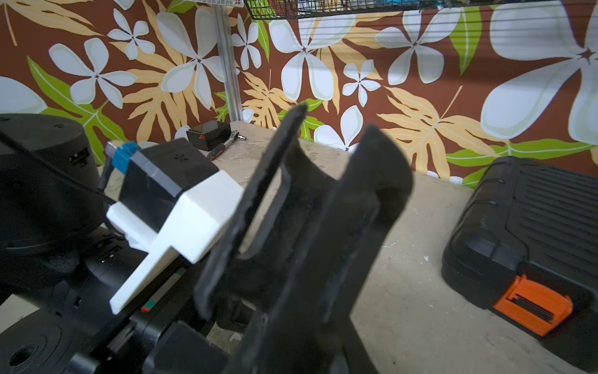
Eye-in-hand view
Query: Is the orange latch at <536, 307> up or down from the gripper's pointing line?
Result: down
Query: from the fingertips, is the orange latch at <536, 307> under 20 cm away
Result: no
